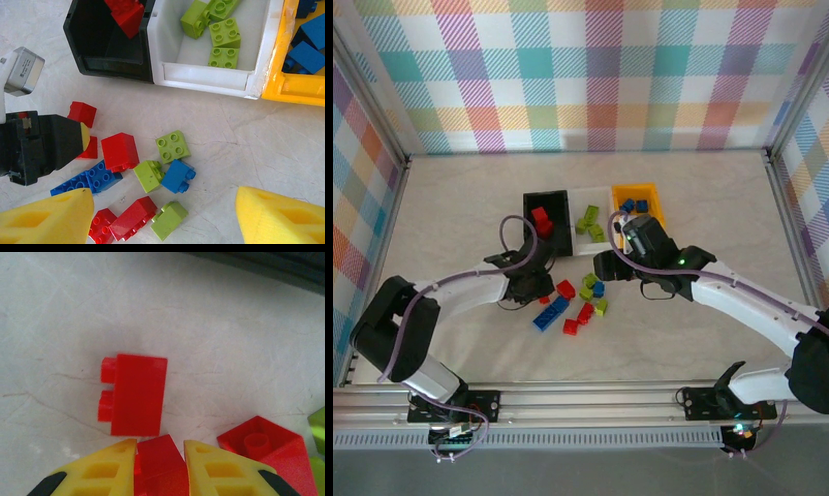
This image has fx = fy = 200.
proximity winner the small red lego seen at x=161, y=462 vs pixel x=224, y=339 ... The small red lego seen at x=161, y=462
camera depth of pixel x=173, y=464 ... 85 mm
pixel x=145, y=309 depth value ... 101 mm
